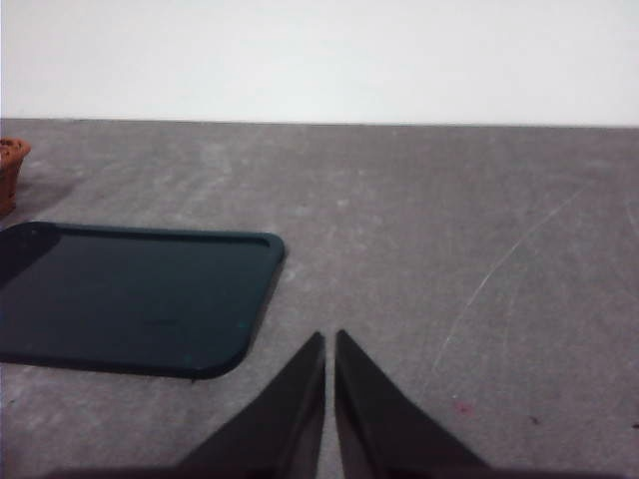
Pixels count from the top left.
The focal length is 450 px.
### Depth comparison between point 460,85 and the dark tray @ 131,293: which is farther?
Point 460,85.

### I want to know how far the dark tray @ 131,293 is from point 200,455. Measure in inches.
Approximately 12.0 in.

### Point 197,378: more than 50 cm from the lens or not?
Nope.

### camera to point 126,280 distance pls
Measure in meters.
Approximately 0.360 m.

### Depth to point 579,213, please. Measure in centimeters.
Approximately 44.5 cm.

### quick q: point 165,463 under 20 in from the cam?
Yep.

